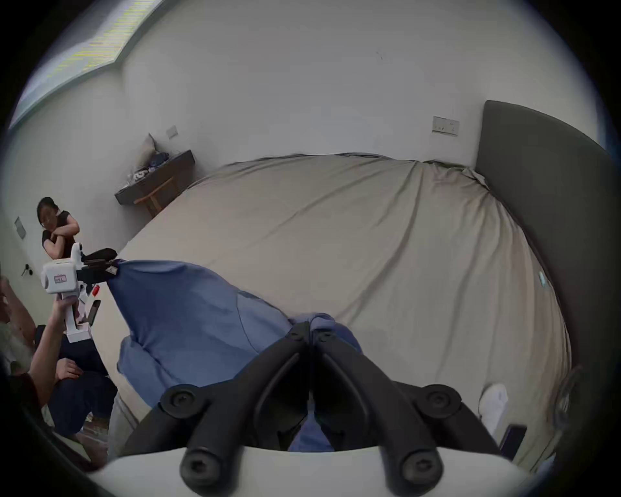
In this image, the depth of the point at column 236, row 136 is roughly 117.1 cm.
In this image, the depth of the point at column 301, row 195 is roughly 73.9 cm.
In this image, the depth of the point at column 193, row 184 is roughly 117.9 cm.
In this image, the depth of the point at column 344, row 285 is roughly 40.5 cm.
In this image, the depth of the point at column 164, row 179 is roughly 113.9 cm.
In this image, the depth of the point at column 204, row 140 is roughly 123.4 cm.
